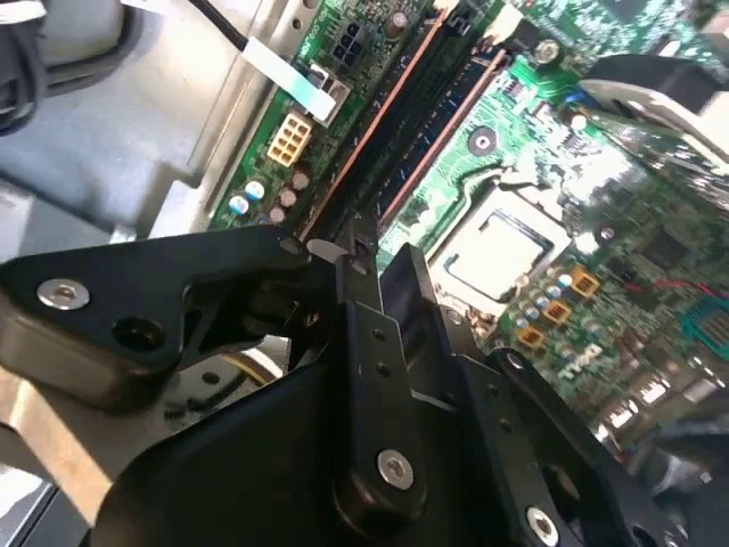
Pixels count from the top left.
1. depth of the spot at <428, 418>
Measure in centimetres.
8.6 centimetres
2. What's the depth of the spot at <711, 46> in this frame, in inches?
6.6 inches
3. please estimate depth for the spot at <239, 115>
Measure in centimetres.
19.2 centimetres
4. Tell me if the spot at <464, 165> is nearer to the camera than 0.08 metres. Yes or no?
no
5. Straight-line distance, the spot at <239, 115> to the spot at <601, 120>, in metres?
0.143 metres
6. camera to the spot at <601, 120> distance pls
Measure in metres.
0.160 metres
